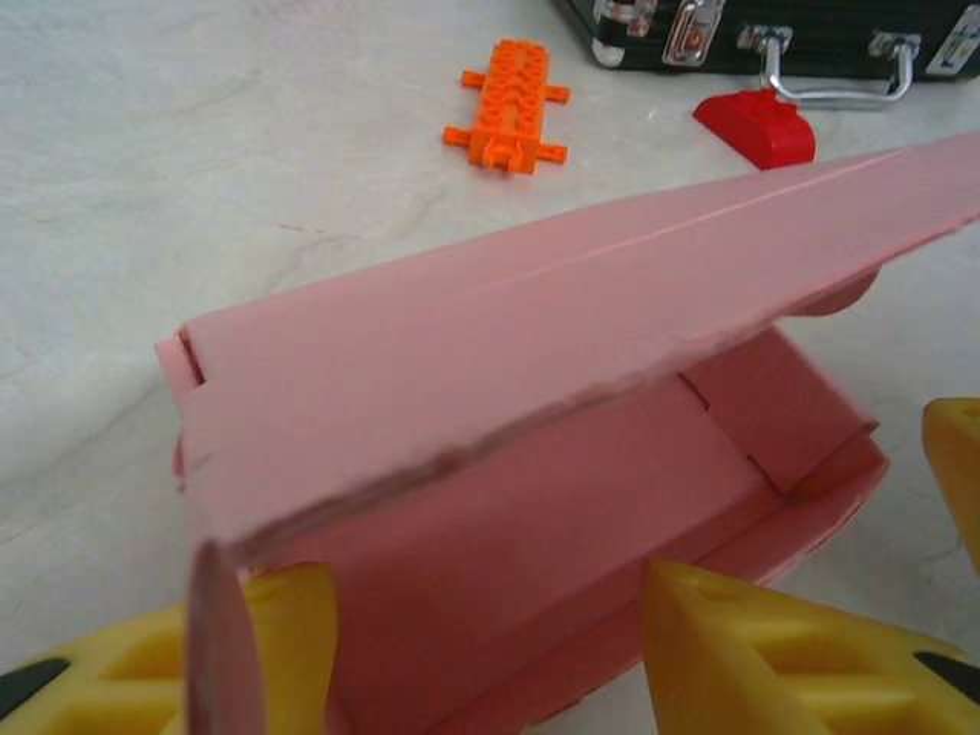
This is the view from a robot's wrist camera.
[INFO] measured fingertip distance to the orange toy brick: 11 inches.
